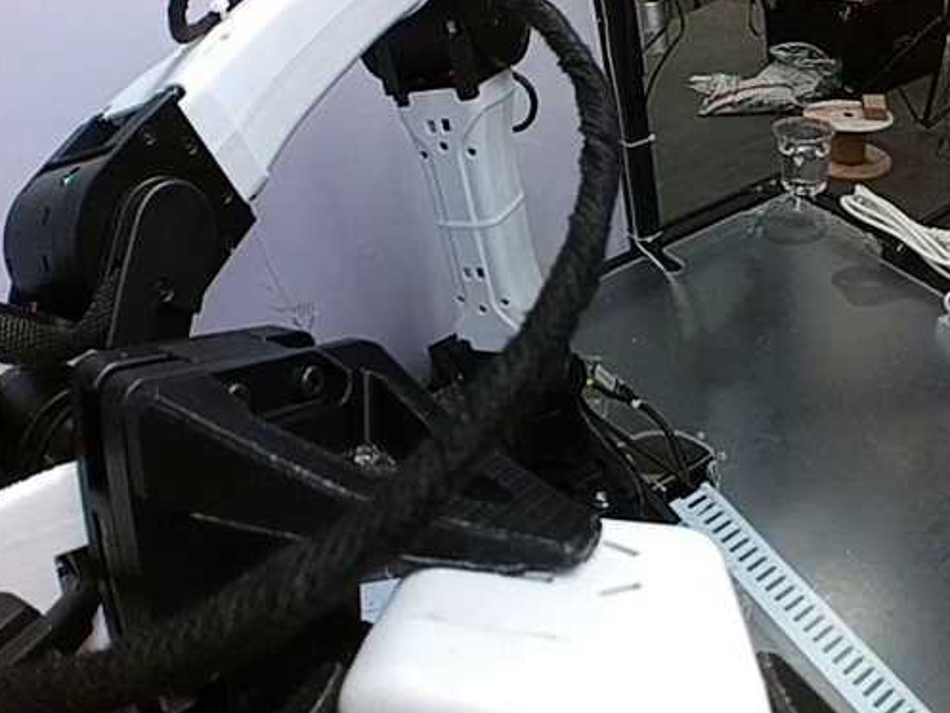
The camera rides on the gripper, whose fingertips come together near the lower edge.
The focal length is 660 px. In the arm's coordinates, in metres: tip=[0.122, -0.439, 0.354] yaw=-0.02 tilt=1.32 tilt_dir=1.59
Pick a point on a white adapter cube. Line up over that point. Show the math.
White adapter cube: pixel (601, 683)
Going straight down, the gripper lands at: (556, 697)
Gap right in the image ≈ 0.009 m
Gap up in the image ≈ -0.007 m (measured in the arm's xy plane; from this camera angle, the point appears above the landing spot)
Image right, in the arm's axes = (cos(yaw), sin(yaw)) = (cos(-0.02), sin(-0.02)) = (1.000, -0.020)
Image up, in the arm's axes = (-sin(yaw), cos(yaw)) = (0.020, 1.000)
Move = gap right × image right + gap up × image up = 0.009 × (1.000, -0.020) + (-0.007) × (0.020, 1.000) = (0.009, -0.007) m
New position = tip + move = (0.122, -0.439) + (0.009, -0.007) = (0.131, -0.446) m
Distance to move = √(0.009² + (-0.007)²) = 0.011 m
Already lined up (within 0.02 m)? 0.011 < 0.02, so yes
